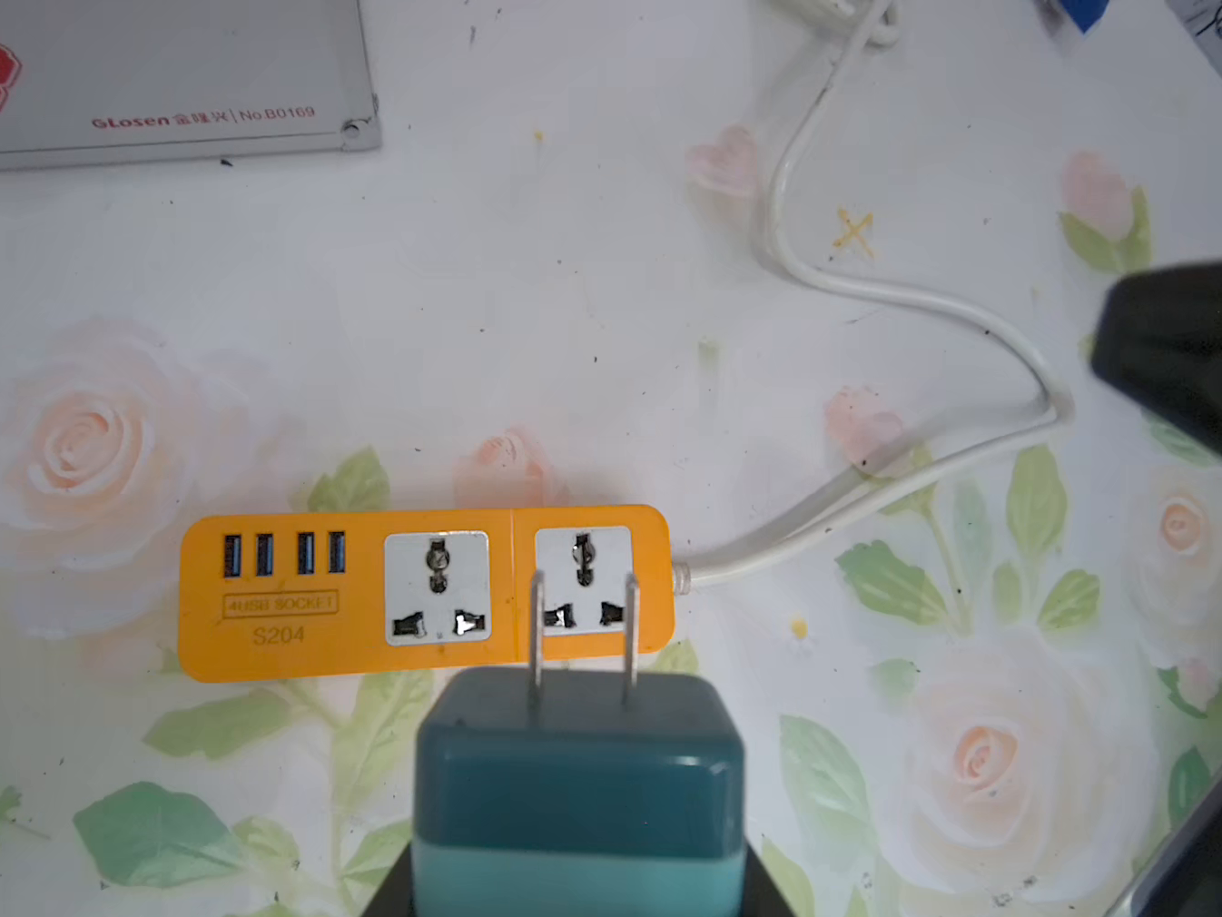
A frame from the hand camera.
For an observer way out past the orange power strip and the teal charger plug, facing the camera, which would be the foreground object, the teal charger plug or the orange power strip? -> the orange power strip
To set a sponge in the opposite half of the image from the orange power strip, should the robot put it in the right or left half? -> right
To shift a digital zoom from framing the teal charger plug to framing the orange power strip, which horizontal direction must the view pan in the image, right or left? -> left
